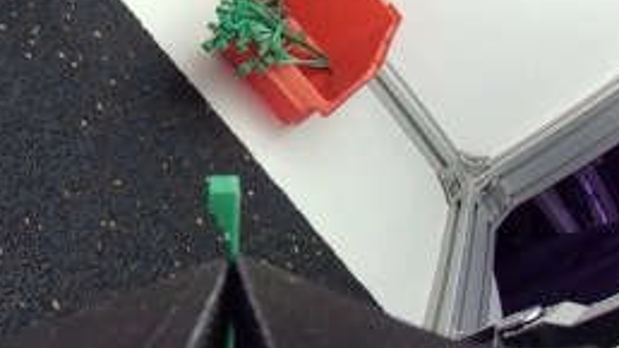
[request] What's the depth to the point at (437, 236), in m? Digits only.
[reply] 0.740
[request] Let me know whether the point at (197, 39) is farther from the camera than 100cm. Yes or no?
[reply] No.
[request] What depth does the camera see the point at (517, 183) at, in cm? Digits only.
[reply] 81.6
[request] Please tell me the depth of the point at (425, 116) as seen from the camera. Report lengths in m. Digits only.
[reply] 0.823
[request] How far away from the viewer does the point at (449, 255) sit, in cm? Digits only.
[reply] 69.7
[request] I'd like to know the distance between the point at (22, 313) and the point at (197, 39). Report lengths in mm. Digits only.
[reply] 356
